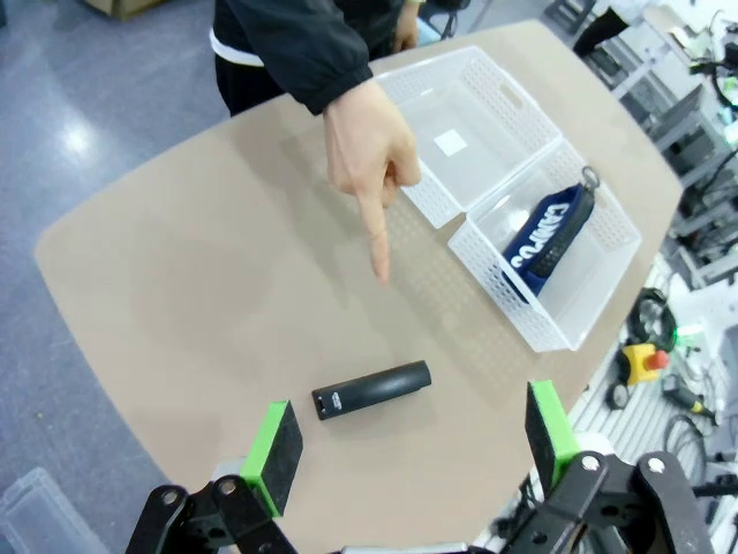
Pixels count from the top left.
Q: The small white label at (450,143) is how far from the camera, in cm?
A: ~60.8cm
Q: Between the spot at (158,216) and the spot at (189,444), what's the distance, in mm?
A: ~253mm
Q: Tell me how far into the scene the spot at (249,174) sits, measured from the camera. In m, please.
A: ~0.485m
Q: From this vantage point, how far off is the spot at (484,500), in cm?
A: ~43.8cm
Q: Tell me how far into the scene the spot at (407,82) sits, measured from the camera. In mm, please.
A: ~563mm
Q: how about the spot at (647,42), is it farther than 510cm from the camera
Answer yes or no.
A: no
